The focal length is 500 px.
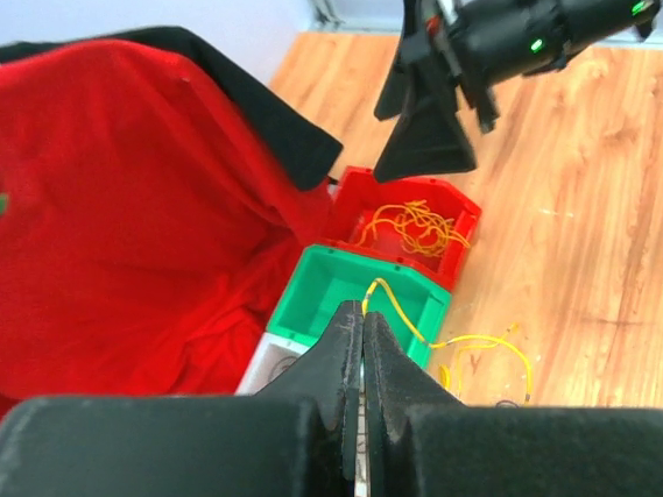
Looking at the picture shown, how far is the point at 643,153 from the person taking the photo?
0.61 metres

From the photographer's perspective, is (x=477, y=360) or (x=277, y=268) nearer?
(x=477, y=360)

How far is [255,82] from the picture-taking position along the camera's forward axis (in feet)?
1.34

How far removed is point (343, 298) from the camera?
66.5 centimetres

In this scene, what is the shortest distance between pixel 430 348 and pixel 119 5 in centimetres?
58.0

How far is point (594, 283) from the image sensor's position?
22.11 inches

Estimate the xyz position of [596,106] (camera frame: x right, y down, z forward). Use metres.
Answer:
(0.365, -0.196, 0.669)

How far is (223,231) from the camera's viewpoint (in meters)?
0.58

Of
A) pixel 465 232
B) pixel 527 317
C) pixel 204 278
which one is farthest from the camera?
pixel 204 278

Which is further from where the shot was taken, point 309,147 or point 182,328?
point 182,328

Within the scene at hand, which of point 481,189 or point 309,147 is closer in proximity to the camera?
point 309,147

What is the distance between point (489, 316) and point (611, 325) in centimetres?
13.2

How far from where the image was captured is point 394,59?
398 millimetres

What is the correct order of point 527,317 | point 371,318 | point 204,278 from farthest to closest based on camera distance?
point 204,278, point 527,317, point 371,318

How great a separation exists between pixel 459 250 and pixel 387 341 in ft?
1.67

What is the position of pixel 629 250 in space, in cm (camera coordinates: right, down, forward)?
(35.0, 0.3, 56.4)

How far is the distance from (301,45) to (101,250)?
0.61 m

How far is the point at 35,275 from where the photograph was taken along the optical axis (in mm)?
489

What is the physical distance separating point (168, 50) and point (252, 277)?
35.2cm

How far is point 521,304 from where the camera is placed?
22.86 inches

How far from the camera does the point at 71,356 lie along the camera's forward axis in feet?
1.93

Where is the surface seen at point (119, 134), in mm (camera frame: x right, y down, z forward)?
(-160, -87, 393)

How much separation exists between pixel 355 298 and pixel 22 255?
0.37m
